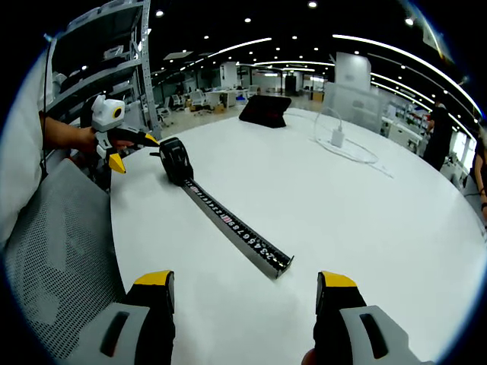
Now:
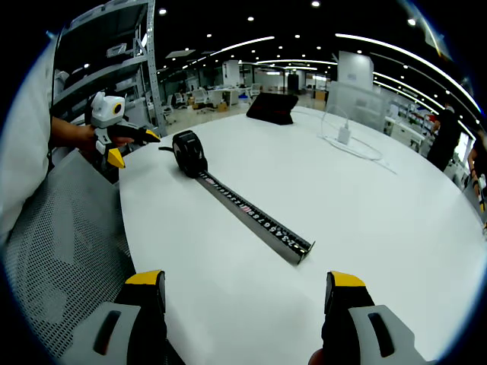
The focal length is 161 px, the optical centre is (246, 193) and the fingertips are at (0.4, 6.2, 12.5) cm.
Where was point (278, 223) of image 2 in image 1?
[257, 234]
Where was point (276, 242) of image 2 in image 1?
[254, 255]
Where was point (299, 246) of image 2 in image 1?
[277, 259]
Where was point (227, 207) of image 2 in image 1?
[209, 216]
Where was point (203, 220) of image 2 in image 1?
[185, 230]
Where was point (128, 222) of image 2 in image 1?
[118, 230]
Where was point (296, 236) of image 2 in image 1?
[275, 249]
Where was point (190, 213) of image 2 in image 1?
[174, 222]
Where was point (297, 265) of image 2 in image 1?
[276, 278]
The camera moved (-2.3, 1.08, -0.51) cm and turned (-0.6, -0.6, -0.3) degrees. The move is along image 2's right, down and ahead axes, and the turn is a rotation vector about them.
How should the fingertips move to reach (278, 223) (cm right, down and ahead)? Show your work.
Match in image 1: (257, 234)
Lens distortion: small
With the camera's turn undone = (257, 234) rotated by (0.6, 0.6, 0.3) degrees = (258, 232)
Parallax in x = 258 - 278 = -20 px
Pixels from centre = 258 - 246 = 12 px
Depth = (focal length · move right - pixels from centre · move ahead) / parallax = (161 · (-2.3) - 12 · (-0.51)) / (-20) = (-370.3 - (-6.12)) / (-20) = -364.18 / (-20) = 18.2 cm
Right of the camera = (x - centre x) · depth / focal length = (278 - 246) · 18.2 / 161 = 3.6 cm
Down from the camera = (y - centre y) · depth / focal length = (223 - 193) · 18.2 / 161 = 3.4 cm
Offset = (right, down, depth) - fingertips = (3.6, 3.4, 18.2) - (0.4, 6.2, 12.5) = (3.2, -2.8, 5.7) cm
If I closed now, would that point be between the fingertips? no
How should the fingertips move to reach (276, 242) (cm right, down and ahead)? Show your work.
Match in image 1: (254, 255)
Lens distortion: small
With the camera's turn undone = (254, 255) rotated by (0.6, 0.6, 0.3) degrees = (255, 253)
Parallax in x = 255 - 276 = -21 px
Pixels from centre = 255 - 246 = 9 px
Depth = (focal length · move right - pixels from centre · move ahead) / parallax = (161 · (-2.3) - 9 · (-0.51)) / (-21) = (-370.3 - (-4.59)) / (-21) = -365.71 / (-21) = 17.4 cm
Right of the camera ≈ 3.4 cm
Down from the camera ≈ 5.6 cm
Offset = (right, down, depth) - fingertips = (3.4, 5.6, 17.4) - (0.4, 6.2, 12.5) = (3.0, -0.6, 4.9) cm
If I closed now, would that point be between the fingertips? no
